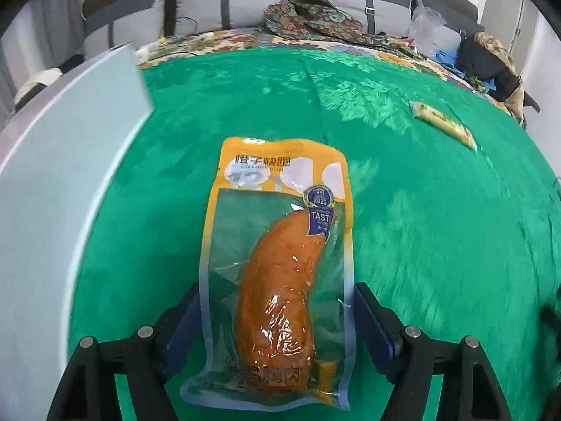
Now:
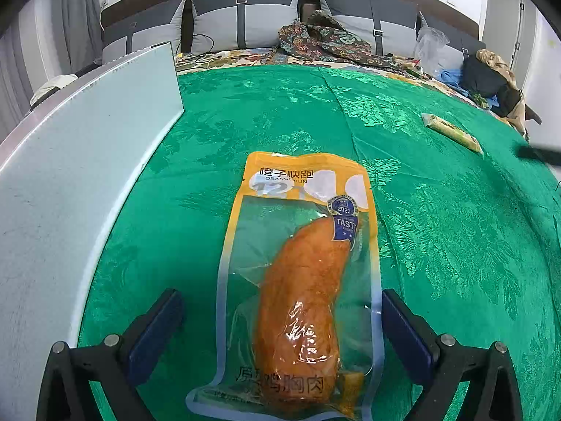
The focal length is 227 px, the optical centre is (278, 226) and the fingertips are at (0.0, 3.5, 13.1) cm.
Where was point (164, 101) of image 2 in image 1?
[129, 101]
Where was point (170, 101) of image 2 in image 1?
[136, 102]
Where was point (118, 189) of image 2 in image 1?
[95, 189]
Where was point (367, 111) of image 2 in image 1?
[347, 101]
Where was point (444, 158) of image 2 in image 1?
[432, 154]
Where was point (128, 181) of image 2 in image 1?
[104, 179]
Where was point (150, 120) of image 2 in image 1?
[120, 119]
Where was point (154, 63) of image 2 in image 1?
[118, 65]
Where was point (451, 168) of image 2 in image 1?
[438, 164]
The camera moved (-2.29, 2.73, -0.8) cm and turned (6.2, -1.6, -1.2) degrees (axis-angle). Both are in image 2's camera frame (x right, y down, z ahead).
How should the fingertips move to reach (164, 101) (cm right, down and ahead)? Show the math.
In image 1: (129, 101)
Lens distortion: too large to triangulate
Depth by eye ≈ 19.6 cm
Right of the camera ≈ -12.4 cm
Down from the camera ≈ -13.7 cm
From the fingertips = (right, down, depth) - fingertips = (-12.4, -13.7, 19.6) - (0.0, 3.5, 13.1) = (-12.4, -17.2, 6.5) cm
Is that point where the fingertips would close? no
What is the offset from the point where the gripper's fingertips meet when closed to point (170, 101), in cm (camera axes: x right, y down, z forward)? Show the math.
In image 1: (136, 102)
Lens distortion: too large to triangulate
Depth by eye ≈ 20.9 cm
Right of the camera ≈ -12.3 cm
Down from the camera ≈ -14.3 cm
From the fingertips = (right, down, depth) - fingertips = (-12.3, -14.3, 20.9) - (0.0, 3.5, 13.1) = (-12.3, -17.8, 7.8) cm
Is that point where the fingertips would close? no
